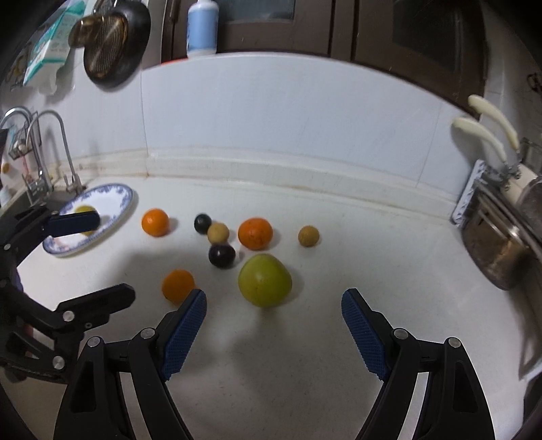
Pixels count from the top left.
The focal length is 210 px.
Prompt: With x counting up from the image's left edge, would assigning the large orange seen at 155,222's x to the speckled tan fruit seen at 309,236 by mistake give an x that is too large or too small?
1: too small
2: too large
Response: 1

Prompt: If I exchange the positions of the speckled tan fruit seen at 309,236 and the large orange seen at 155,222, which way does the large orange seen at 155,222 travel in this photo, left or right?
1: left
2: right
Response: 2

